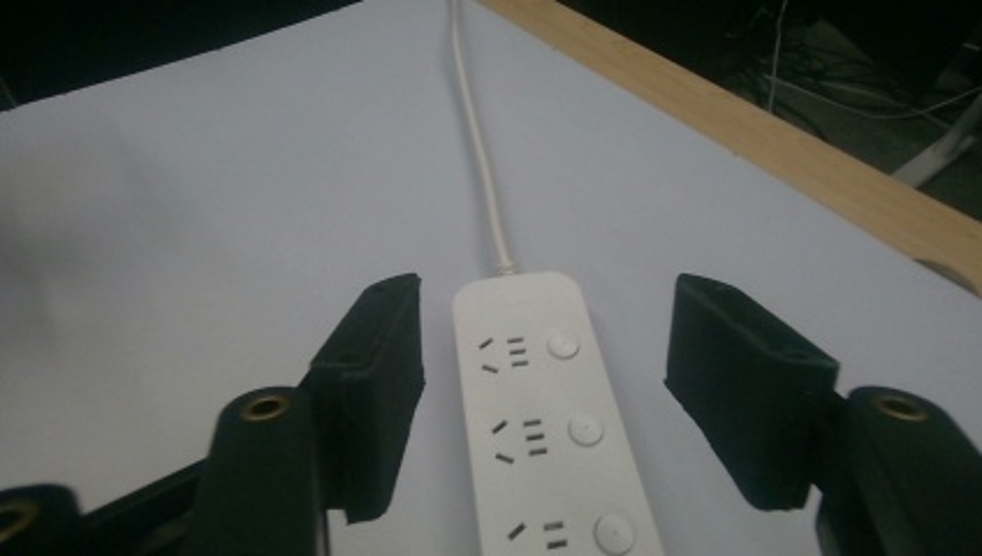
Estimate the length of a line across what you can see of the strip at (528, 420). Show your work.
True span ≈ 6.7 cm
Opposite edges: (465, 428), (617, 410)
Apparent span = √((617 - 465)² + (428 - 410)²) = 153 px
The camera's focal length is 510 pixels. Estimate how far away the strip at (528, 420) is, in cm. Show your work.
Depth = focal length × true span / apparent span = 510 × 6.7 / 153 = 22.3 cm
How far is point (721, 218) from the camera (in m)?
0.334
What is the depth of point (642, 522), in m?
0.193
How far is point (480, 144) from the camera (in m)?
0.359
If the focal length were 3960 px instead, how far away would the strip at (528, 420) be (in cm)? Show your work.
Depth = focal length × true span / apparent span = 3960 × 6.7 / 153 = 173.4 cm
